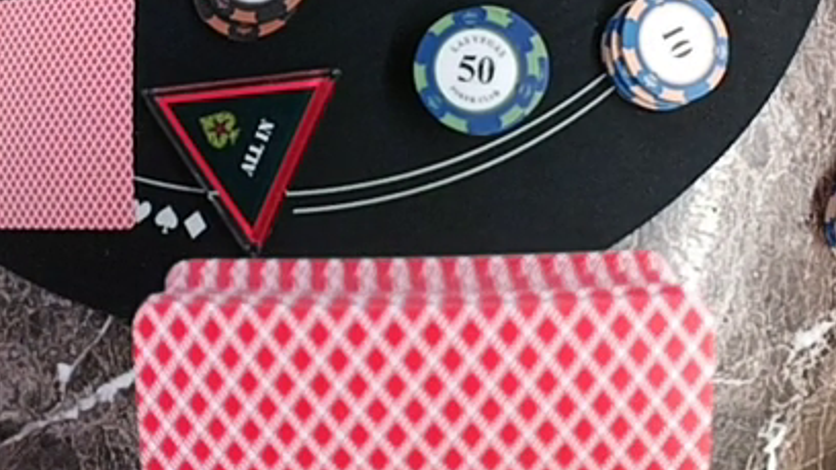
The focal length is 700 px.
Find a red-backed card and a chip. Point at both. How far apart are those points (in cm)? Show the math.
Red-backed card: at (392, 442), depth ≈ 6.8 cm
Chip: at (484, 58), depth ≈ 22.0 cm
Difference across the image ≈ 6.2 cm
Depth difference = 22.0 - 6.8 = 15.2 cm
Total distance = sqrt(difference across the image^2 + depth difference^2) = sqrt(6.2^2 + 15.2^2) = 16.4 cm
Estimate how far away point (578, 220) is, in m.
0.235
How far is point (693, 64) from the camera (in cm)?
22.4
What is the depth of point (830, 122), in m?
0.238
